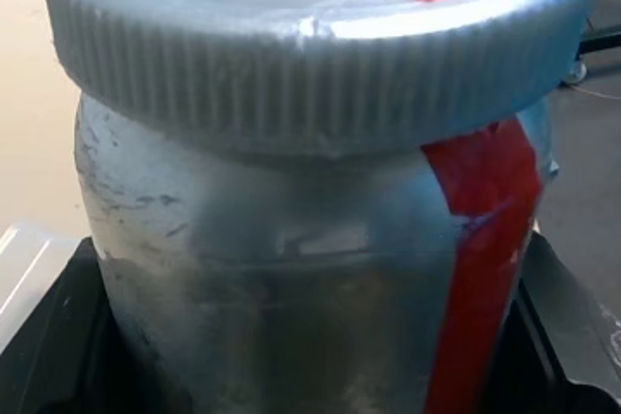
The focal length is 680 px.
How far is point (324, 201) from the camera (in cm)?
7.2
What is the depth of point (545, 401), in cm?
8.7
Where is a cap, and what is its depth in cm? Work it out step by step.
Pixel: (300, 7)
Edge pixels: (49, 6), (587, 6)
Size in pixels = 587 - 49 = 538 px
Real size ≈ 5.6 cm
Depth = focal length · real size / size in pixels = 680 · 5.6 / 538 = 7.1 cm
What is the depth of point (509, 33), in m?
0.06
